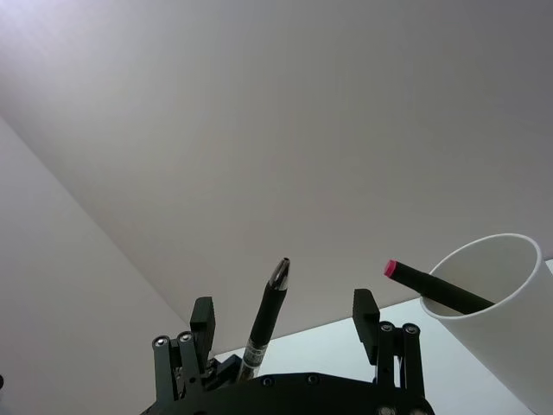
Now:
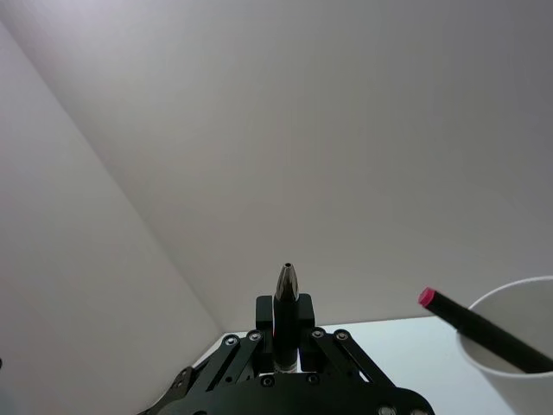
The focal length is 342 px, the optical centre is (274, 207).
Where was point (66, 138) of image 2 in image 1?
[36, 179]
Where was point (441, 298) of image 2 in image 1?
[403, 268]
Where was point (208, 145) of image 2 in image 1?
[180, 168]
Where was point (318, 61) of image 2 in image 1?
[273, 79]
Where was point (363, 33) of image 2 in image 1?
[309, 51]
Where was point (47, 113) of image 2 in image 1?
[13, 156]
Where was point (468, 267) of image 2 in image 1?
[431, 248]
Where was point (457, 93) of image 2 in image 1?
[396, 94]
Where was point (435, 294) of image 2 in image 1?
[397, 264]
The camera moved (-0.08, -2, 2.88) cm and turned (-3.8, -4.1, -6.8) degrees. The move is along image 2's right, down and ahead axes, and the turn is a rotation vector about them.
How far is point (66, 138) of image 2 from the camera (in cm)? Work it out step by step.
Match in image 1: (36, 179)
Lens distortion: small
With the camera's turn undone = (36, 179) rotated by (3.8, 4.1, 6.8) degrees = (74, 132)
Shift in x = 74 - 66 = 8 px, too small to triangulate
Estimated depth ≈ 78.2 cm
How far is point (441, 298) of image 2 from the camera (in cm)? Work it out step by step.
Match in image 1: (403, 268)
Lens distortion: small
With the camera's turn undone = (403, 268) rotated by (3.8, 4.1, 6.8) degrees = (423, 263)
Shift in y = 263 - 298 = -35 px
Pixels from centre = 263 - 207 = 56 px
Depth = (focal length * move down - pixels from centre * move ahead) / shift = (342 * (-2) - 56 * 2.88) / (-35) = (-684 - 161.28) / (-35) = -845.28 / (-35) = 24.2 cm
